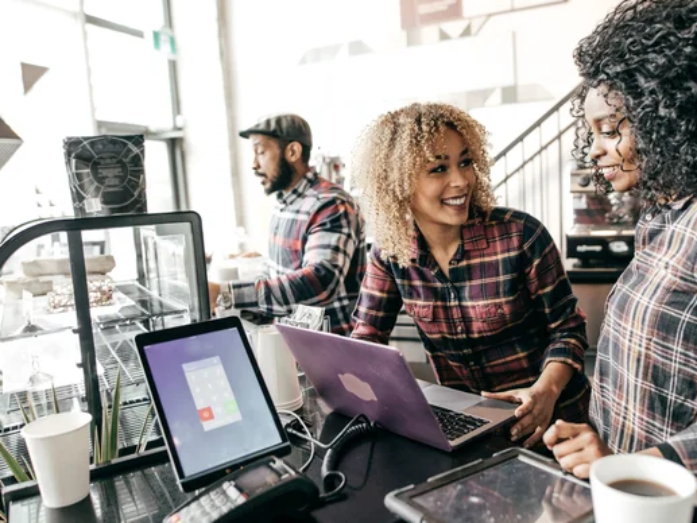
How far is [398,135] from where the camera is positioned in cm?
159

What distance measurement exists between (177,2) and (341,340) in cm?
636

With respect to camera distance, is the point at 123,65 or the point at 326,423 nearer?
the point at 326,423

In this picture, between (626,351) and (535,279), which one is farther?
(535,279)

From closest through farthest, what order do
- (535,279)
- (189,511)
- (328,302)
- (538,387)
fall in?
(189,511) → (538,387) → (535,279) → (328,302)

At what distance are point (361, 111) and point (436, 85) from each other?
0.75 m

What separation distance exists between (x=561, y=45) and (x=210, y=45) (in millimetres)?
3483

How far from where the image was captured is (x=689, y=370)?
884mm

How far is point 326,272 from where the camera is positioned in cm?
232

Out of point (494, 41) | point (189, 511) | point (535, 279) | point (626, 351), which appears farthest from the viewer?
point (494, 41)

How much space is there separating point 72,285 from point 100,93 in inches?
190

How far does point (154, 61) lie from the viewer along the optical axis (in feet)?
20.5

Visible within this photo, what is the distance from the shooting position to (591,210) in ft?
13.0

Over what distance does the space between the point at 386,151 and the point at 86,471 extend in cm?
103

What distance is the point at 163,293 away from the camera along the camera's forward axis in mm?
1415

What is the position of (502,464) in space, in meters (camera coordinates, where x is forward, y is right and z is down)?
(0.83, 0.21, 0.28)

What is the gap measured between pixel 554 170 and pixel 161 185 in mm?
3911

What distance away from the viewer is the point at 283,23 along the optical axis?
241 inches

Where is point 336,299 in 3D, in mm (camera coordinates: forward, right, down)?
(2409, -46, 151)

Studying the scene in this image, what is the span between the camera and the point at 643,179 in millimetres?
982

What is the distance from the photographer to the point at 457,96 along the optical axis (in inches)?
212

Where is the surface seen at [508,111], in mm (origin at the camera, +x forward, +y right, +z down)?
(5204, 1382, -1292)

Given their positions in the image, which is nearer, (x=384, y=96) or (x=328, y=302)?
(x=328, y=302)
